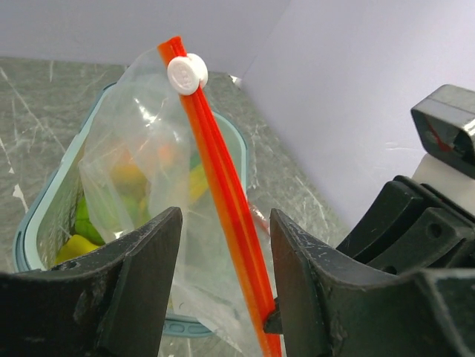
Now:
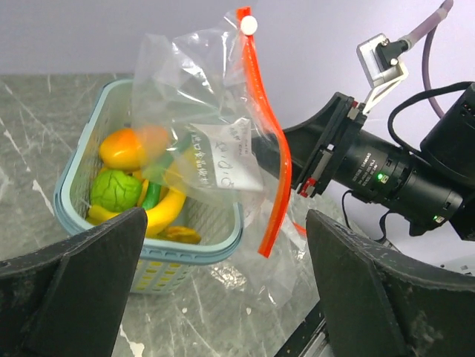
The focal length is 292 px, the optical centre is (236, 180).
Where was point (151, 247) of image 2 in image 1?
hidden
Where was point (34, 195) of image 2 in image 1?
[13, 203]
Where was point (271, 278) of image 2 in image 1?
hidden
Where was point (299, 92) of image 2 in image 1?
[324, 107]
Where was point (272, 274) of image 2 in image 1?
hidden
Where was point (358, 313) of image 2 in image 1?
on the gripper
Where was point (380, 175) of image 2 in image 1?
hidden
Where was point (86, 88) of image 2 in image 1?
[92, 80]
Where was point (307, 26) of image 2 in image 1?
[342, 35]
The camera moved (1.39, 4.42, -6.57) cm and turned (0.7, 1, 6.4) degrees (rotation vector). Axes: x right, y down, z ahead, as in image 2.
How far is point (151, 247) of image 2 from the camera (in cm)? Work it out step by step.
Match in image 1: hidden, so can't triangulate
Depth: about 27.3 cm
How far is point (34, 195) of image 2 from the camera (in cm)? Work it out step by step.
Match in image 1: (13, 203)
Lens distortion: small
Without the rotation = (13, 203) rotated by (-0.7, -1, -6.4) degrees = (9, 232)
Shift in y = 232 - 195 = 37 px
Pixels from centre = 232 - 180 = 52 px
Depth = (focal length * move down - pixels from centre * move ahead) / shift = (292 * 4.42 - 52 * (-6.57)) / 37 = (1290.64 - (-341.64)) / 37 = 1632.28 / 37 = 44.1 cm
